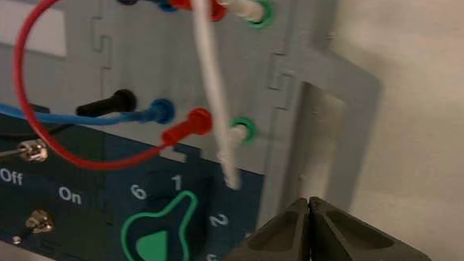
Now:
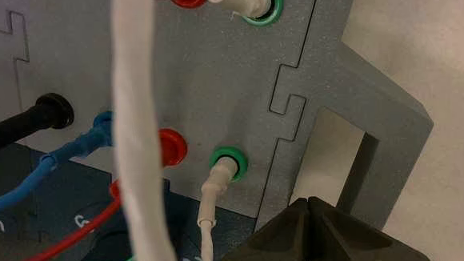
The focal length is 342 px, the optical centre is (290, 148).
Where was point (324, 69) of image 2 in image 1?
[302, 54]
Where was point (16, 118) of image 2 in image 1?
[102, 101]
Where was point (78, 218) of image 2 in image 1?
[134, 188]
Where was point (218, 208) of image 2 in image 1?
[235, 169]
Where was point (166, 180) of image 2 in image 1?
[197, 149]
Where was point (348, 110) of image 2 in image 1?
[322, 82]
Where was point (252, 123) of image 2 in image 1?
[257, 98]
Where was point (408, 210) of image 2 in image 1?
[404, 194]
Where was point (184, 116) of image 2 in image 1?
[211, 97]
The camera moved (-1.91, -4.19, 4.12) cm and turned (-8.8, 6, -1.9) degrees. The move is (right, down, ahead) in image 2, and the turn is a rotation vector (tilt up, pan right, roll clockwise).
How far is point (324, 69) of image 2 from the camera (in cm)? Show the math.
Same point in image 1: (302, 54)
Lens distortion: small
Corrected for the turn = (302, 54) rotated by (8.8, -6, 1.9) degrees = (270, -6)
Parallax in y = -6 - 69 = -75 px
Pixels from centre = -6 - 148 = -154 px
Depth = (focal length * move down - pixels from centre * move ahead) / parallax = (342 * (-4.19) - (-154) * 4.12) / (-75) = (-1432.98 - (-634.48)) / (-75) = -798.5 / (-75) = 10.6 cm
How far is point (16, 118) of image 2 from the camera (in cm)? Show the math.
Same point in image 1: (102, 101)
Lens distortion: small
Corrected for the turn = (102, 101) rotated by (8.8, -6, 1.9) degrees = (47, 33)
Parallax in y = 33 - 118 = -85 px
Pixels from centre = 33 - 148 = -115 px
Depth = (focal length * move down - pixels from centre * move ahead) / parallax = (342 * (-4.19) - (-115) * 4.12) / (-85) = (-1432.98 - (-473.8)) / (-85) = -959.18 / (-85) = 11.3 cm
